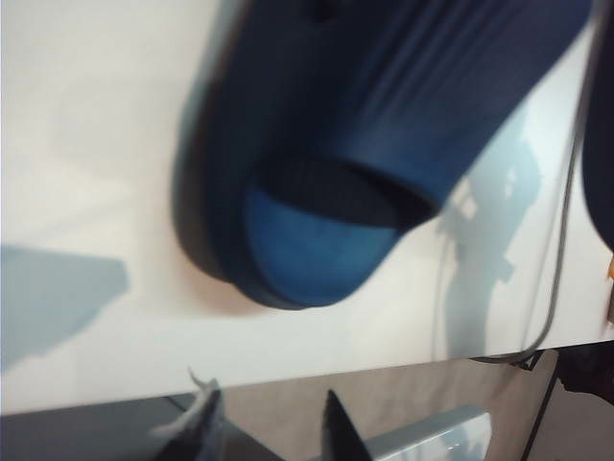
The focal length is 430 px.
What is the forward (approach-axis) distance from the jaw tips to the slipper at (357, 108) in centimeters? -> 5.9 cm
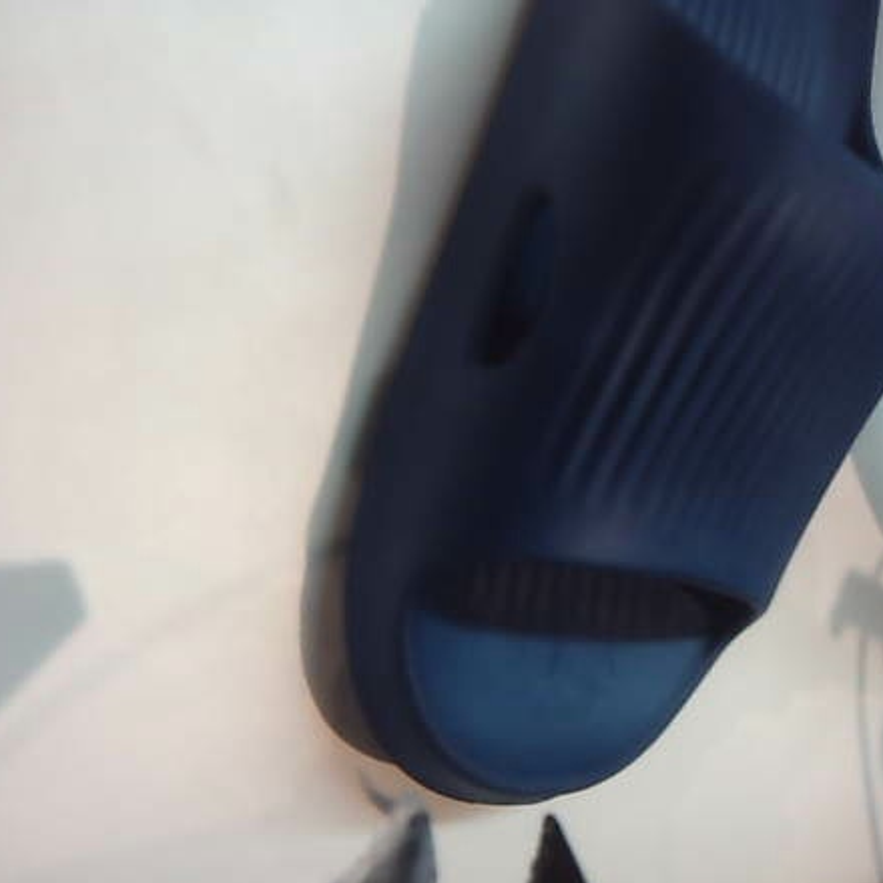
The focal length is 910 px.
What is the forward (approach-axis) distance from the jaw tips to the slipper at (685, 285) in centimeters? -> 10.3 cm
